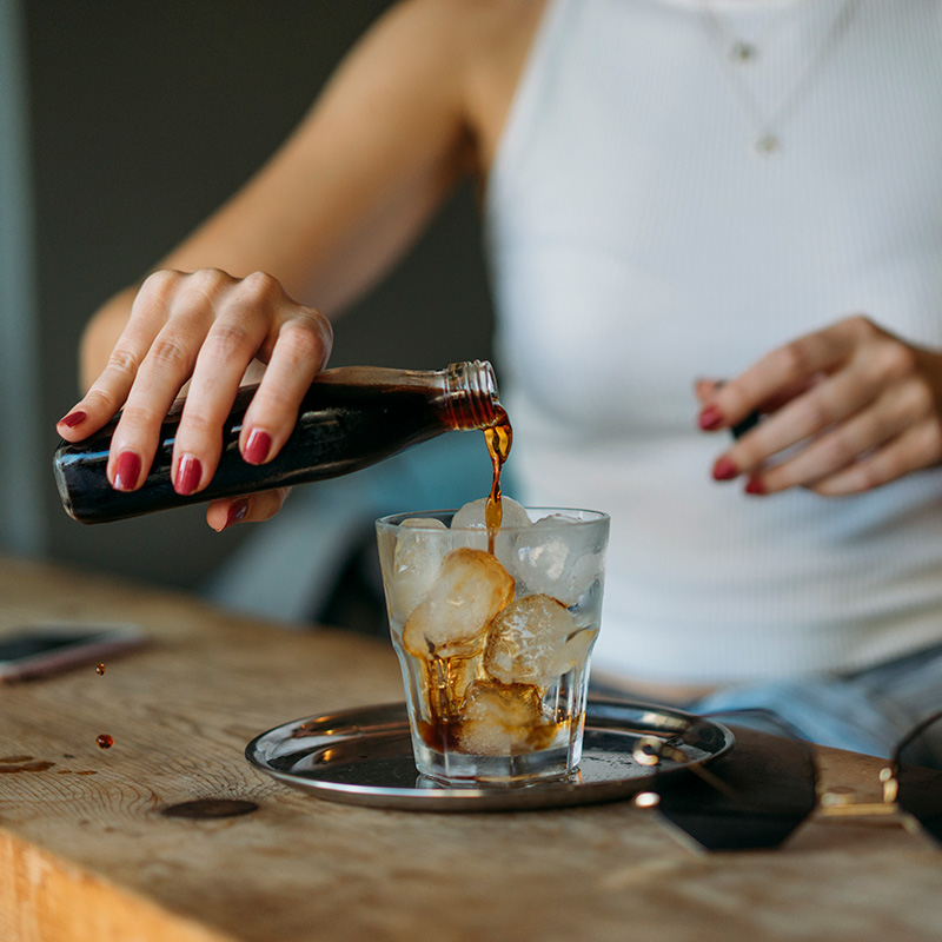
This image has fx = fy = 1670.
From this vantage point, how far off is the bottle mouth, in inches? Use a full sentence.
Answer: Looking through the camera, the bottle mouth is about 25 inches away.
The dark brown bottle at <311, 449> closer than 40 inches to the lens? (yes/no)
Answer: yes
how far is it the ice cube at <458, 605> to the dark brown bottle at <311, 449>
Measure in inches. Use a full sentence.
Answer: The estimated distance from the dark brown bottle at <311, 449> to the ice cube at <458, 605> is 4 inches.
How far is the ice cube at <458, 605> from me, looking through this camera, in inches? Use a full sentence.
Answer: The estimated depth of the ice cube at <458, 605> from the camera is 23 inches.
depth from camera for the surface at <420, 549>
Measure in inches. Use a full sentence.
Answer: As far as I can tell, the surface at <420, 549> is 23 inches from the camera.
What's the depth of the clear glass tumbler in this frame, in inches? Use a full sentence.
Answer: The image puts the clear glass tumbler at a depth of 23 inches.
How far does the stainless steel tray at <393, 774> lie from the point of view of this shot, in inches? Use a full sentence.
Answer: The stainless steel tray at <393, 774> is at a depth of 24 inches.
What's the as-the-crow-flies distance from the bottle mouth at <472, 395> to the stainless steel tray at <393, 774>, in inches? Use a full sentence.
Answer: Going straight from the bottle mouth at <472, 395> to the stainless steel tray at <393, 774> covers 6 inches.
